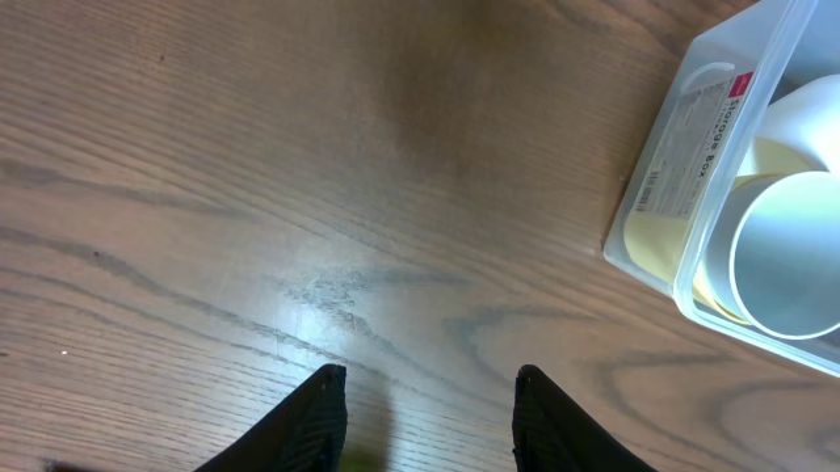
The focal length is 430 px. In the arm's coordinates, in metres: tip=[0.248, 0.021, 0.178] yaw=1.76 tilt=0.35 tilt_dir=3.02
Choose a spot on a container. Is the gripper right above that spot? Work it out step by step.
Container: at (768, 50)
Where the gripper would land: (389, 255)
Error right in the picture ~ 0.169 m
Error up in the picture ~ 0.109 m
Picture right, in the arm's axes = (cos(yaw), sin(yaw)) = (cos(1.76), sin(1.76)) = (-0.188, 0.982)
Picture up, in the arm's axes = (-sin(yaw), cos(yaw)) = (-0.982, -0.188)
Move = error right * picture right + error up * picture up = 0.169 * (-0.188, 0.982) + 0.109 * (-0.982, -0.188) = (-0.139, 0.145) m
New position = tip + move = (0.248, 0.021) + (-0.139, 0.145) = (0.109, 0.166) m
Length of the move = sqrt((-0.139)**2 + 0.145**2) = 0.201 m
Lined up (within 0.02 m)? 0.201 >= 0.02, so no
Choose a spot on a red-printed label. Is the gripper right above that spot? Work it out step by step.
Red-printed label: at (742, 80)
Where the gripper would land: (389, 255)
Error right in the picture ~ 0.168 m
Error up in the picture ~ 0.098 m
Picture right, in the arm's axes = (cos(yaw), sin(yaw)) = (cos(1.76), sin(1.76)) = (-0.188, 0.982)
Picture up, in the arm's axes = (-sin(yaw), cos(yaw)) = (-0.982, -0.188)
Move = error right * picture right + error up * picture up = 0.168 * (-0.188, 0.982) + 0.098 * (-0.982, -0.188) = (-0.128, 0.147) m
New position = tip + move = (0.248, 0.021) + (-0.128, 0.147) = (0.120, 0.168) m
Length of the move = sqrt((-0.128)**2 + 0.147**2) = 0.195 m
Lined up (within 0.02 m)? 0.195 >= 0.02, so no
